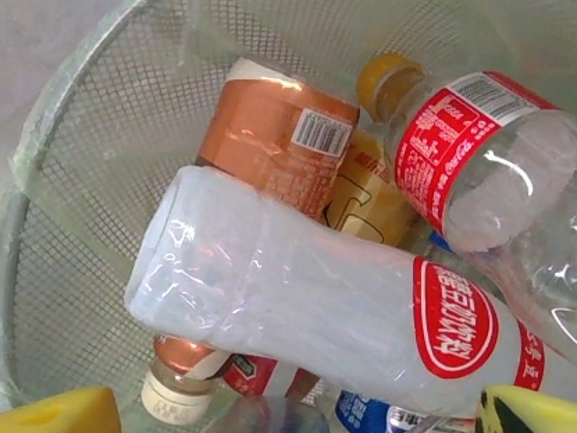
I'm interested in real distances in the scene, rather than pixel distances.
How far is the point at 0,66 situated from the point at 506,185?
664 mm

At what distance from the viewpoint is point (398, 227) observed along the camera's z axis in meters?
0.262

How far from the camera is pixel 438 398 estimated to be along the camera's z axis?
0.581ft

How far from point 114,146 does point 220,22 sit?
69 millimetres

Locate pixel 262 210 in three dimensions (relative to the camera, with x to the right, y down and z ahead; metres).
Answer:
(-0.008, -0.002, 0.171)

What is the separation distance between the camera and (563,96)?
0.192 metres

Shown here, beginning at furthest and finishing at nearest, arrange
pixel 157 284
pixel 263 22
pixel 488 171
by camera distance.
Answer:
pixel 263 22 → pixel 488 171 → pixel 157 284

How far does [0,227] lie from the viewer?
8.32 inches

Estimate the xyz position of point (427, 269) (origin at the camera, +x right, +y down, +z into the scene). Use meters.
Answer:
(0.047, 0.018, 0.185)

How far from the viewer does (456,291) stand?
0.604ft

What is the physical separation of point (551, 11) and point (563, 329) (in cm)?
9.8

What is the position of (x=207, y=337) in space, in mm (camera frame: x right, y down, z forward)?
(-25, 37, 168)

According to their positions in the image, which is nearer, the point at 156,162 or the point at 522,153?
the point at 522,153

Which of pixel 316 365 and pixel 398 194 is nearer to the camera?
pixel 316 365

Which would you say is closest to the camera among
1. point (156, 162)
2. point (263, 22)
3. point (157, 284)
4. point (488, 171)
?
point (157, 284)

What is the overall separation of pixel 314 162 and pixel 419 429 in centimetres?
10.2

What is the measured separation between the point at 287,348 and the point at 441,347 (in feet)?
0.161

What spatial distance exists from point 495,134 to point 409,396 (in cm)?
9.0

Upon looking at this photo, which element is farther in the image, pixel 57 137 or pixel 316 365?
pixel 57 137

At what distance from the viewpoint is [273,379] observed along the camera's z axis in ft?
0.847

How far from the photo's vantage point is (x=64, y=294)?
9.22 inches

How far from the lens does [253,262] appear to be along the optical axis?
0.167m

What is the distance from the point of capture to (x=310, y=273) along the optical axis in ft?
0.560
